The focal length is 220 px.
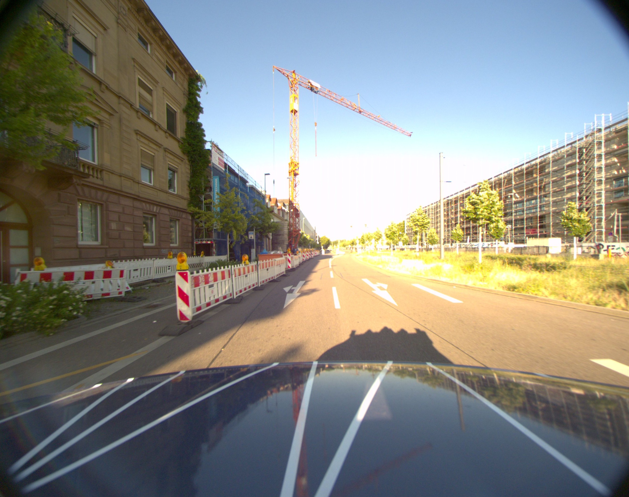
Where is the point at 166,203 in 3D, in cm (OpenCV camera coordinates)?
(-959, -307, 1424)

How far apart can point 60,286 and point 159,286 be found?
403cm

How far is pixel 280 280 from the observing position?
12.2 metres

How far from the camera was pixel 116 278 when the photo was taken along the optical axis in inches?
275

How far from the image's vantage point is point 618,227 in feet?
108

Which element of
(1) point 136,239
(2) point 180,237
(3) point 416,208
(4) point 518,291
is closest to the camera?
(4) point 518,291

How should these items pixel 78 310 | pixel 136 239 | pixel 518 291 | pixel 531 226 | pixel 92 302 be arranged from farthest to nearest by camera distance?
pixel 531 226 → pixel 136 239 → pixel 92 302 → pixel 518 291 → pixel 78 310

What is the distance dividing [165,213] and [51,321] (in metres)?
11.0

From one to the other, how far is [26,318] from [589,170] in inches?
2451

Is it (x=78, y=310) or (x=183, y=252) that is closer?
(x=78, y=310)

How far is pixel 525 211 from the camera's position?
48.8 meters

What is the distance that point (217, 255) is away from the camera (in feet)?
57.1

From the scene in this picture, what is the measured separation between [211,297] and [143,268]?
648cm

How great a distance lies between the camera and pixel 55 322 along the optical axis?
459cm

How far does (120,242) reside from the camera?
35.9 ft

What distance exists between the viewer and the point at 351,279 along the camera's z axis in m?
11.3

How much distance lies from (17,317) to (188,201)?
46.0ft

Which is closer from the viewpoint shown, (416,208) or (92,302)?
(92,302)

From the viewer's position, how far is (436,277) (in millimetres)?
10002

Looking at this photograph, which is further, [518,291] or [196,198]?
[196,198]

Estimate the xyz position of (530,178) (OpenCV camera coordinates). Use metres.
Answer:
(46.37, -15.63, 47.60)

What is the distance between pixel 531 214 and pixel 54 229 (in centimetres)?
7168

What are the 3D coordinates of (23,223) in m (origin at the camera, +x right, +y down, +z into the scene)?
(-10.55, -1.00, 7.98)
